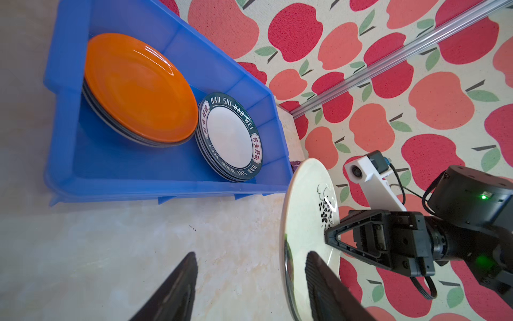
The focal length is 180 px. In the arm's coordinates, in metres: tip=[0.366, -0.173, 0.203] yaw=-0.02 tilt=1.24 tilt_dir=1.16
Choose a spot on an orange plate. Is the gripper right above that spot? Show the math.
Orange plate: pixel (139, 86)
Where the gripper would land: (123, 275)
Offset right in the picture: about -0.067 m (measured in the arm's xy plane; from this camera angle, the point appears right of the landing spot)
Offset up in the picture: about 0.215 m
Picture right, in the arm's axes = (cos(yaw), sin(yaw)) = (cos(-0.02), sin(-0.02)) = (1.000, -0.020)
Picture up, in the arm's axes = (-sin(yaw), cos(yaw)) = (0.020, 1.000)
Move = offset right * picture right + offset up * picture up = -0.067 * (1.000, -0.020) + 0.215 * (0.020, 1.000) = (-0.063, 0.216) m
Target = tip + move = (0.366, -0.173) + (-0.063, 0.216) = (0.303, 0.043) m
Distance to move = sqrt((-0.063)^2 + 0.216^2) = 0.225 m
Lined up (within 0.02 m)? 0.225 >= 0.02, so no
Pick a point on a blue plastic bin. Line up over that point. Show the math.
Blue plastic bin: pixel (166, 185)
Where the gripper would land: (123, 275)
Offset right in the picture: about -0.019 m (measured in the arm's xy plane; from this camera angle, the point appears right of the landing spot)
Offset up in the picture: about 0.065 m
Picture right, in the arm's axes = (cos(yaw), sin(yaw)) = (cos(-0.02), sin(-0.02)) = (1.000, -0.020)
Picture up, in the arm's axes = (-sin(yaw), cos(yaw)) = (0.020, 1.000)
Move = offset right * picture right + offset up * picture up = -0.019 * (1.000, -0.020) + 0.065 * (0.020, 1.000) = (-0.018, 0.065) m
Target = tip + move = (0.366, -0.173) + (-0.018, 0.065) = (0.348, -0.108) m
Distance to move = sqrt((-0.018)^2 + 0.065^2) = 0.067 m
Lined up to begin with (within 0.02 m)? 0.067 >= 0.02, so no
